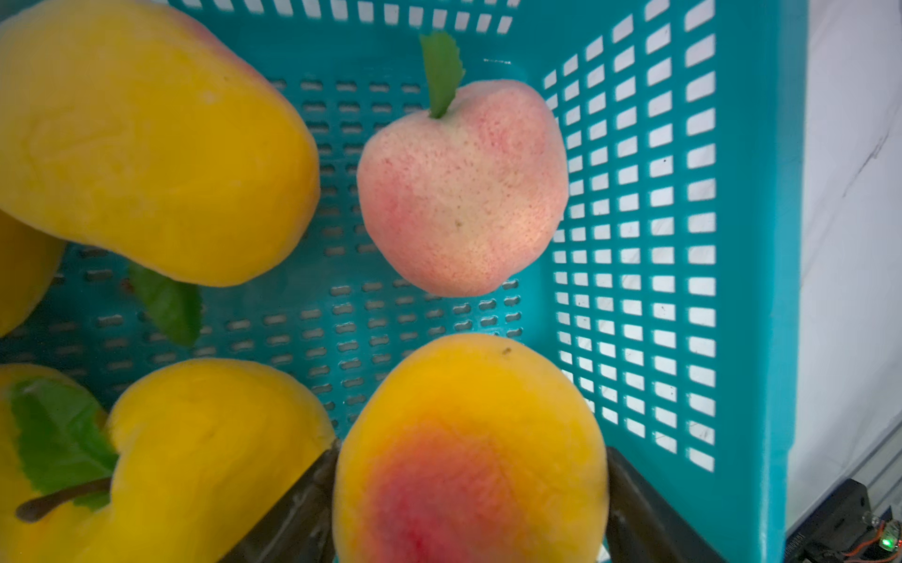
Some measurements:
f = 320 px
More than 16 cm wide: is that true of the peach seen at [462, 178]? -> nope
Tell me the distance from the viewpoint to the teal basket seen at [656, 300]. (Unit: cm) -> 12.7 cm
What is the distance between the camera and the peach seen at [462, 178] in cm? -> 8.9 cm
